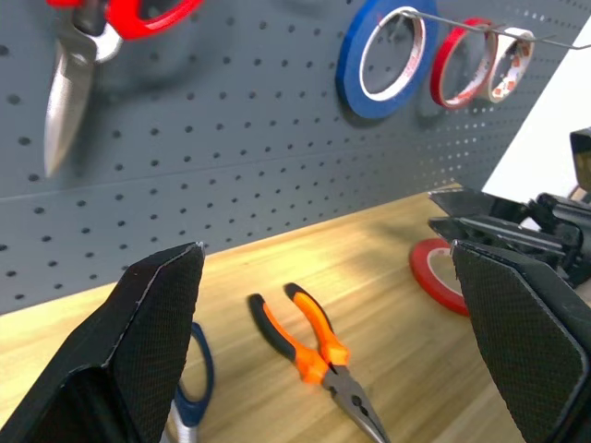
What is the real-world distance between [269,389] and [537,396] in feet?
0.779

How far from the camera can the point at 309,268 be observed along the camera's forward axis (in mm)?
382

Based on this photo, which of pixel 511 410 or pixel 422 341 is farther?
pixel 422 341

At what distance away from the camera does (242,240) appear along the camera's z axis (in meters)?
0.379

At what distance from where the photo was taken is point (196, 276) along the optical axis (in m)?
0.100

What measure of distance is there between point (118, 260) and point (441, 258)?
1.167ft

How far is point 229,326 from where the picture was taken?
1.012 ft

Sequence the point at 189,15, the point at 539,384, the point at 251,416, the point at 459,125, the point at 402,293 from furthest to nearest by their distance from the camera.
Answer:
the point at 459,125, the point at 402,293, the point at 251,416, the point at 189,15, the point at 539,384

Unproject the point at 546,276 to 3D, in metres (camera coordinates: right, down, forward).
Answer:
(0.053, 0.011, 0.075)

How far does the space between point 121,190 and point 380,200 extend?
0.340m

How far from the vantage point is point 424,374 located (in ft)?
1.030

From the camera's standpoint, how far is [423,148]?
1.556ft

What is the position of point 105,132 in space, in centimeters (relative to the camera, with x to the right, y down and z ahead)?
(-11.9, -5.7, 23.0)

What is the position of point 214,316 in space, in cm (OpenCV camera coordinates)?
(-6.7, 8.1, 31.2)

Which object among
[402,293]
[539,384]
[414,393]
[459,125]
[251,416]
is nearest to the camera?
[539,384]

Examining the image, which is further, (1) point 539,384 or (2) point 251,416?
(2) point 251,416

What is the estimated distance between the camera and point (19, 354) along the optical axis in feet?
0.823

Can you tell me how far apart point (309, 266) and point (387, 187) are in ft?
0.575

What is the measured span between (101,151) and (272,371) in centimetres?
20.5

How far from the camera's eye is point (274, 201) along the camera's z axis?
1.216ft

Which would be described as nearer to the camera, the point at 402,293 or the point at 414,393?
the point at 414,393

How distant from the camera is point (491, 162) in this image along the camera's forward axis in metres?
0.640

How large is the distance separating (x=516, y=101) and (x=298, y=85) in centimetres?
42.6
